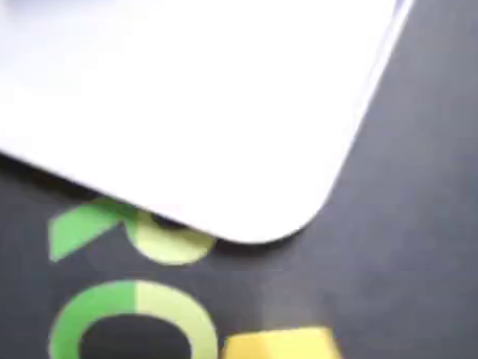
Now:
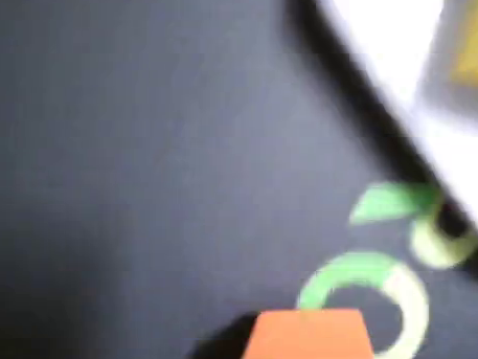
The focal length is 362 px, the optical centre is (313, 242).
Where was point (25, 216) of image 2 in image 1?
out of view
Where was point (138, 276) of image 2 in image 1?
out of view
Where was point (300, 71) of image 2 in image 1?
out of view
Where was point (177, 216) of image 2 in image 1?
out of view
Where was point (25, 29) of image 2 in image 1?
out of view
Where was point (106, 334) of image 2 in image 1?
out of view
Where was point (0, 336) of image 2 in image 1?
out of view
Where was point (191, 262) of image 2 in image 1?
out of view
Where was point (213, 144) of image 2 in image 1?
out of view
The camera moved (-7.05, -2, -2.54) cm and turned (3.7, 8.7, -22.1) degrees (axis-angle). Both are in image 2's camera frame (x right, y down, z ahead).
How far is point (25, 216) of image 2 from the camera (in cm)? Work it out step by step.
Match in image 1: out of view, so can't triangulate
Depth by eye ≈ 9.4 cm
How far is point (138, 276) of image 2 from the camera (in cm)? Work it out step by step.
Match in image 1: out of view, so can't triangulate
Depth by eye ≈ 10.2 cm
